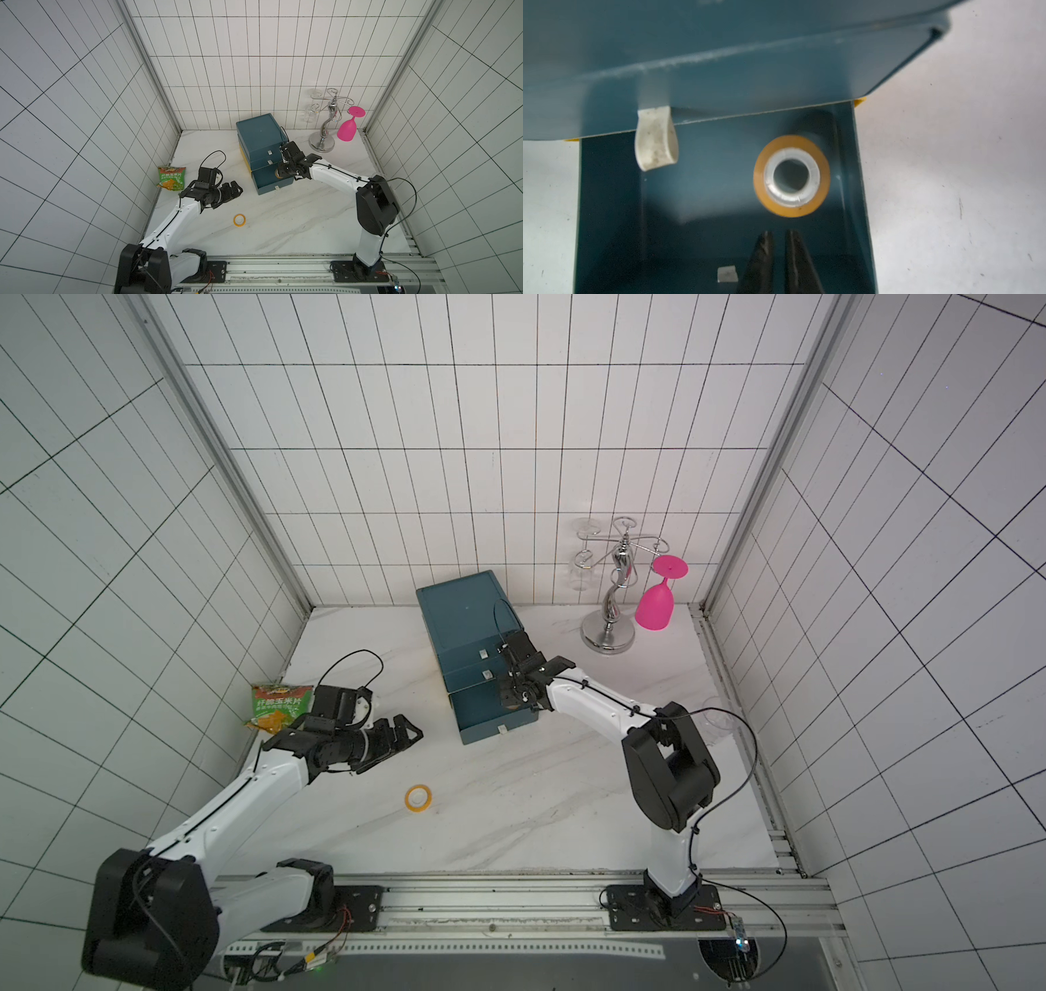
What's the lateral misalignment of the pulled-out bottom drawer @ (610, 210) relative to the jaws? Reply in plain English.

For the pulled-out bottom drawer @ (610, 210): 13.0 centimeters left.

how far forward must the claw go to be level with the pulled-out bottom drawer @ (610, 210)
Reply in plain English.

6.0 centimeters from the fingertips.

